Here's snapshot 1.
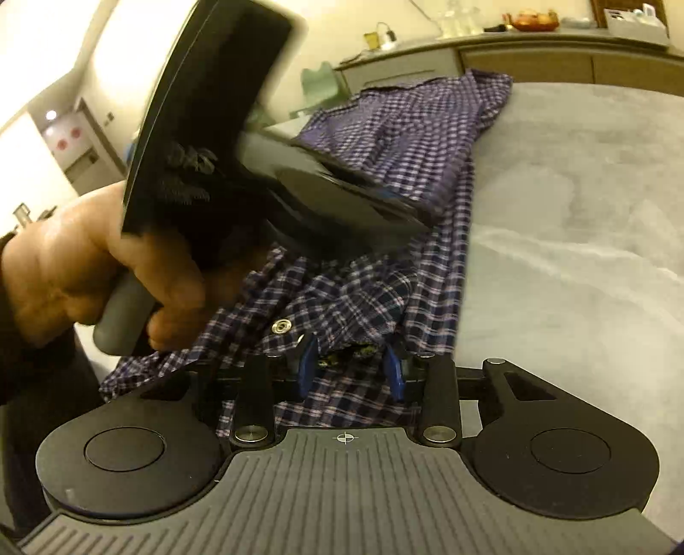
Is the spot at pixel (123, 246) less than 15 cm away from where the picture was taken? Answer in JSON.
{"result": true}
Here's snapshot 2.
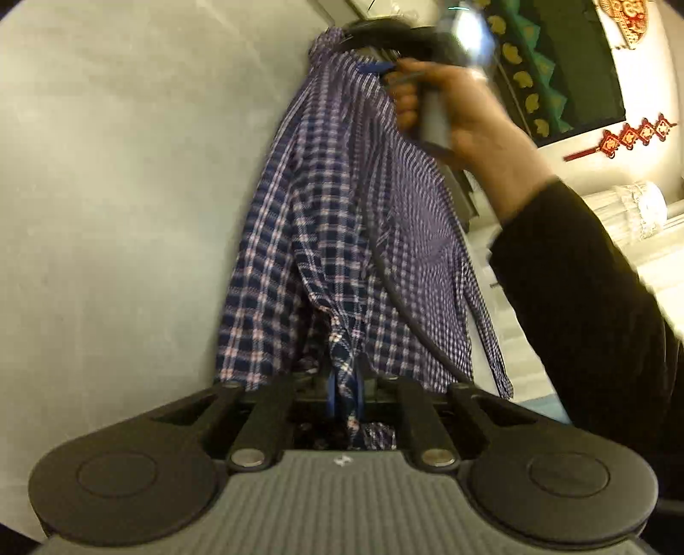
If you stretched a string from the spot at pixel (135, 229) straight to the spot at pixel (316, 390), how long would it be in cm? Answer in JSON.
{"result_cm": 9.0}
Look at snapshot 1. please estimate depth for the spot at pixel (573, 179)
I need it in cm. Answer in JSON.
{"result_cm": 24.8}
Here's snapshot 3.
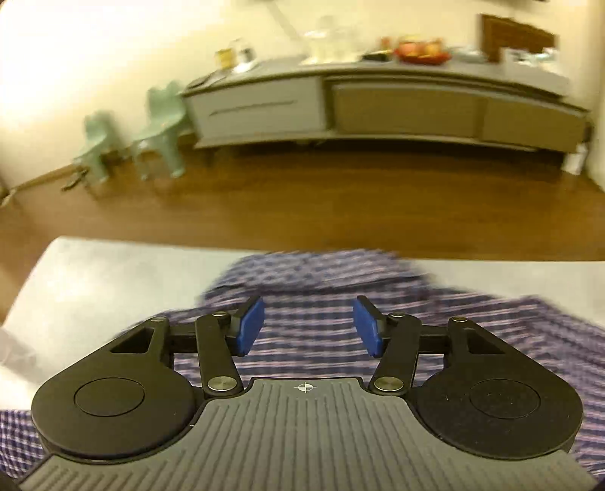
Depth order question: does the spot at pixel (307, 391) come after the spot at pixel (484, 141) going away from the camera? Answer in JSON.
{"result": false}
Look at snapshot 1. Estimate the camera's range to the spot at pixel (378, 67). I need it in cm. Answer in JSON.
{"result_cm": 128.3}
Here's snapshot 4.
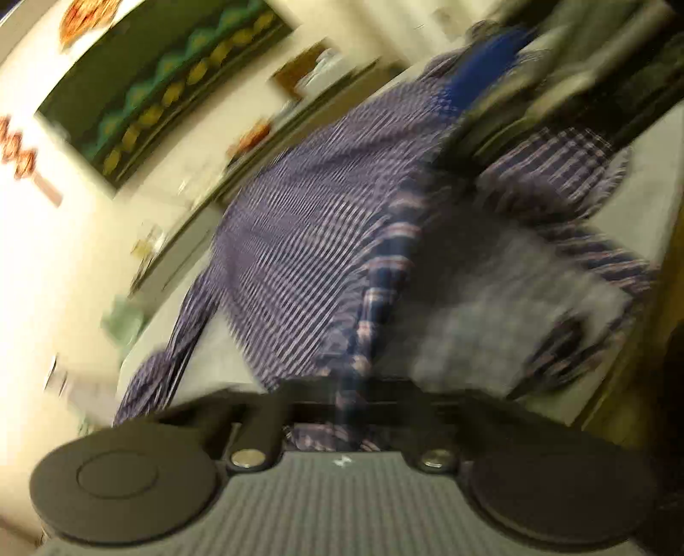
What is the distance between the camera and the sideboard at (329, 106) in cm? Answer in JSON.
{"result_cm": 137.3}
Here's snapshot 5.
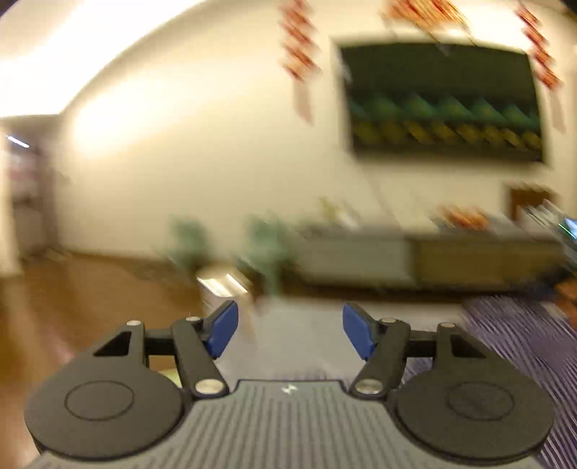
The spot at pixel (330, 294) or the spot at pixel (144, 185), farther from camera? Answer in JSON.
{"result": "spot at pixel (144, 185)"}
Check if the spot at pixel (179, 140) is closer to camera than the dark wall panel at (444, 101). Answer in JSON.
{"result": false}
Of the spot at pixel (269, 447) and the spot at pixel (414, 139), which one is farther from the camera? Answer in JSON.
{"result": "spot at pixel (414, 139)"}
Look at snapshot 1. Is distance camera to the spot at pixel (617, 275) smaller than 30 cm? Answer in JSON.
{"result": true}
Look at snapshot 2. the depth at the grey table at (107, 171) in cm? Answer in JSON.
{"result_cm": 9.2}
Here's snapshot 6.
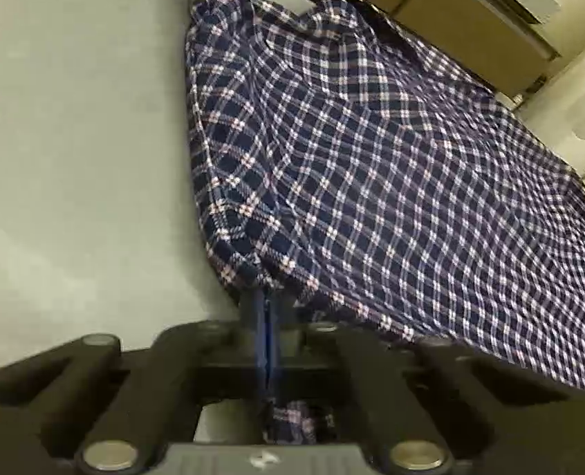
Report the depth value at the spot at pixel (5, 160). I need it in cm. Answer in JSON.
{"result_cm": 13.3}
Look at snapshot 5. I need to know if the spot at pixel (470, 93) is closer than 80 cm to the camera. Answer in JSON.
{"result": false}
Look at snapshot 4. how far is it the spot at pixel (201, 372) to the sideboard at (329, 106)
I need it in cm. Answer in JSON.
{"result_cm": 143.7}
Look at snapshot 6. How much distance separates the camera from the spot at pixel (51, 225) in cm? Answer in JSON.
{"result_cm": 13.3}
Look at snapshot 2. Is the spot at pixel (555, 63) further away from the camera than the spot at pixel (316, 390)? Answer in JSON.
{"result": true}
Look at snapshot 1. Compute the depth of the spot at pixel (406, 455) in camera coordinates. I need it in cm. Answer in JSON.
{"result_cm": 5.6}
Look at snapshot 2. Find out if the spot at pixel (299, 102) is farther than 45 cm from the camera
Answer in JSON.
{"result": false}
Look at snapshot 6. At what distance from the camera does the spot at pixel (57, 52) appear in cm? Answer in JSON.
{"result_cm": 16.5}
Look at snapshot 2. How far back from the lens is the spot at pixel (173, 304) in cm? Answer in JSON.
{"result_cm": 11.0}
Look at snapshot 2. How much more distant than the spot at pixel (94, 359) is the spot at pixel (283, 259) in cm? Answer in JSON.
{"result_cm": 7.5}
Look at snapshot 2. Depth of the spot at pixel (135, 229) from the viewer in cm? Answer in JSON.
{"result_cm": 10.1}
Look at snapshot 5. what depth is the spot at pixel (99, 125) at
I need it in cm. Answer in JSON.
{"result_cm": 244.4}
